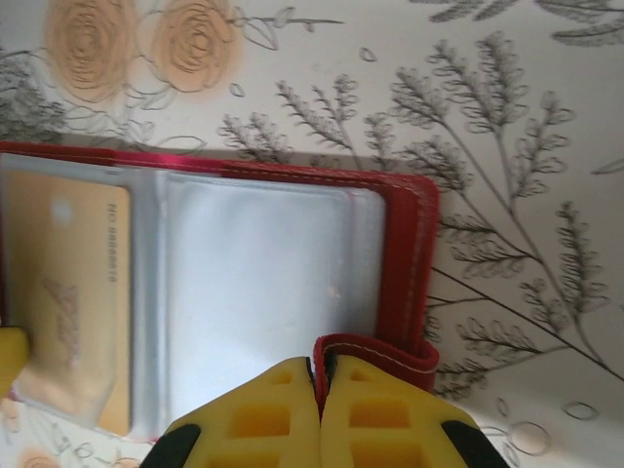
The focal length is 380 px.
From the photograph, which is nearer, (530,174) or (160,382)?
(530,174)

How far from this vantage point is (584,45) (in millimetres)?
77

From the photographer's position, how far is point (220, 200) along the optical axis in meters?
0.106

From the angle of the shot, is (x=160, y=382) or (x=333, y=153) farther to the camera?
(x=160, y=382)

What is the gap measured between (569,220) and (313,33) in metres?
0.076

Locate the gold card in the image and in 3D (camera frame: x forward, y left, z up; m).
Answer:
(68, 284), at (0.127, 0.083, -0.017)

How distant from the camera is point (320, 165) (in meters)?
0.102

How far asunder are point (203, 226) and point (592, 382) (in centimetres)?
10.5

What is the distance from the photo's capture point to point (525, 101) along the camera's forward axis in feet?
0.271

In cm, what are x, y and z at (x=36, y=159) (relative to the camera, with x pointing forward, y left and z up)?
(12.8, 9.5, 2.5)

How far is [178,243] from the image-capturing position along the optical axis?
0.114 metres

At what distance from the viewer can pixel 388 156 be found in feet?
0.312

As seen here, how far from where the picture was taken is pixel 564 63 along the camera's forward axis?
0.259 feet

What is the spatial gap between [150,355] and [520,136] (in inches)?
4.83

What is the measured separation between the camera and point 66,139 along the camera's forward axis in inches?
5.27

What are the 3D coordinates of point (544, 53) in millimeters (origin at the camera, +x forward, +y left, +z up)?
(80, -49, 38)

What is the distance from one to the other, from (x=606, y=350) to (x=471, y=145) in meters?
0.055

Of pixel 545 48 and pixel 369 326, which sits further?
pixel 369 326
